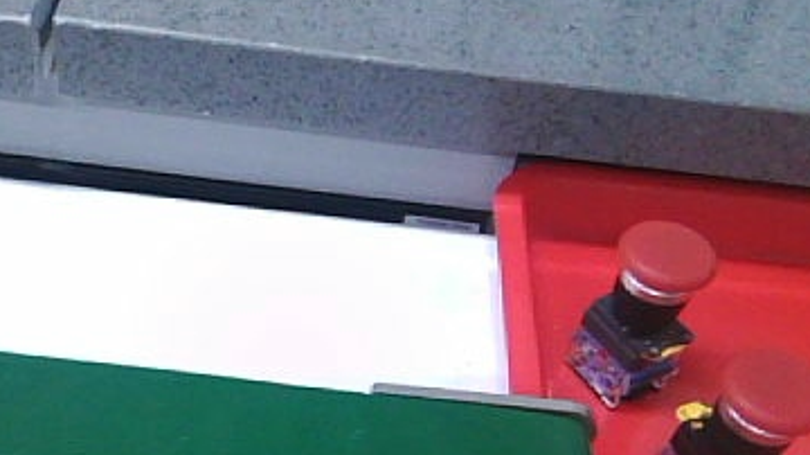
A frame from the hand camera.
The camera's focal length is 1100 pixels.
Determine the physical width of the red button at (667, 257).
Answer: roughly 36 mm
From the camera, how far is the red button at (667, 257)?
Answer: It's 430 mm away.
